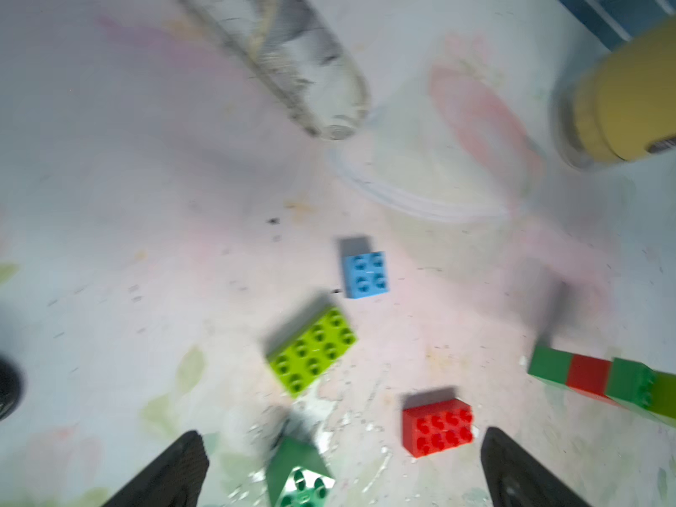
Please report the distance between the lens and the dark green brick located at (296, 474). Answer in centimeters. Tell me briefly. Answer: The distance between the lens and the dark green brick located at (296, 474) is 18.2 cm.
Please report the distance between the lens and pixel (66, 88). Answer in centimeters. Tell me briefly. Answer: The distance between the lens and pixel (66, 88) is 18.8 cm.
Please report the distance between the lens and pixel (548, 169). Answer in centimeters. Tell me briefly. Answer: The distance between the lens and pixel (548, 169) is 34.3 cm.
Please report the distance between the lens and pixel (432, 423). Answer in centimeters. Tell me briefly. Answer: The distance between the lens and pixel (432, 423) is 24.3 cm.
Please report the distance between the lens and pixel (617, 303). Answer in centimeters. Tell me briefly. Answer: The distance between the lens and pixel (617, 303) is 38.1 cm.
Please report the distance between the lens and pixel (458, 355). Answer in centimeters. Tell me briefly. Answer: The distance between the lens and pixel (458, 355) is 27.9 cm.
